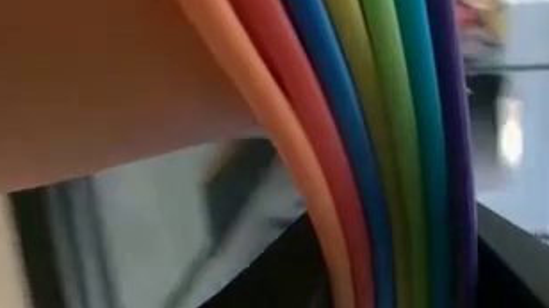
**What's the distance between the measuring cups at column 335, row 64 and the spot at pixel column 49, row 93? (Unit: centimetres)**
Roughly 3.8 cm in a straight line.

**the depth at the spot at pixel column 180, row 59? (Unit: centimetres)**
Around 7.3 cm.

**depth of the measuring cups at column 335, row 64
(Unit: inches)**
I'd estimate 2.6 in.

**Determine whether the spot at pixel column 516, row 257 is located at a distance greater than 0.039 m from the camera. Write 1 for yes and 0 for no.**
1

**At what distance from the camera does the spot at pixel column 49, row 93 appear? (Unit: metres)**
Somewhere near 0.078 m.

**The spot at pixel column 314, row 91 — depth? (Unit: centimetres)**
Roughly 6.7 cm.

